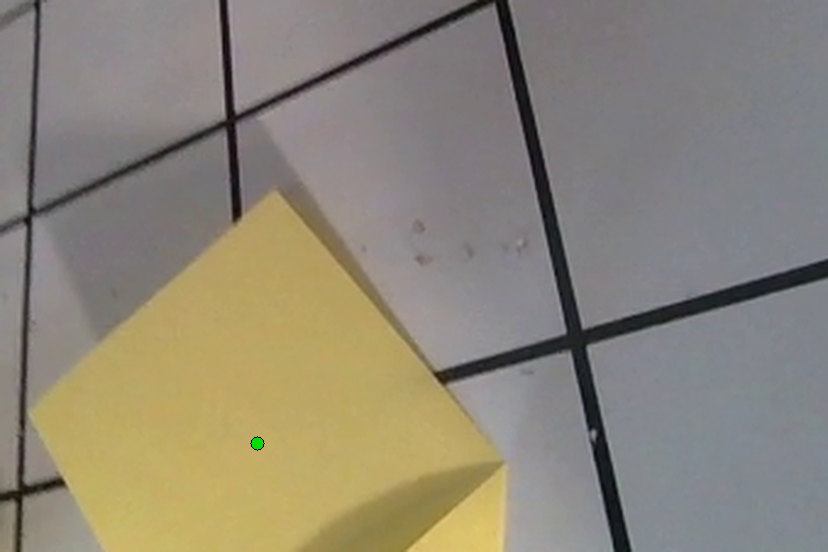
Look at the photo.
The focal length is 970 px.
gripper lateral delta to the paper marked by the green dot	left by 3.6 centimeters
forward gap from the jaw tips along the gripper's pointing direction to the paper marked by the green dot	13.6 centimeters
